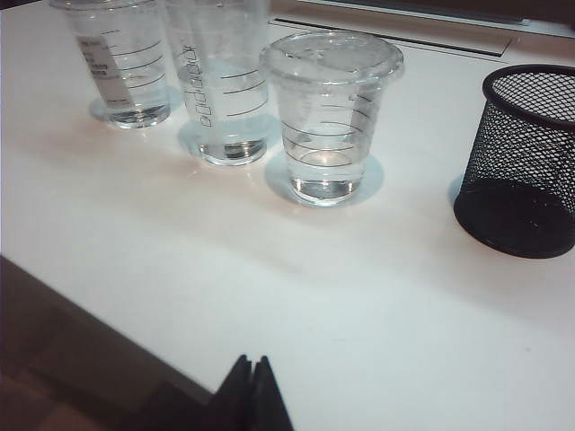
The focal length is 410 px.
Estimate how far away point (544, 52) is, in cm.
57.0
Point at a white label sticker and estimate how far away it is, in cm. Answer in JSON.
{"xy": [94, 48], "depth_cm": 36.1}
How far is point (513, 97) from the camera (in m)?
0.274
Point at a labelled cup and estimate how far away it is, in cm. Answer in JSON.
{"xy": [328, 75], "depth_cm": 24.6}
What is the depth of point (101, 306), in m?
0.250
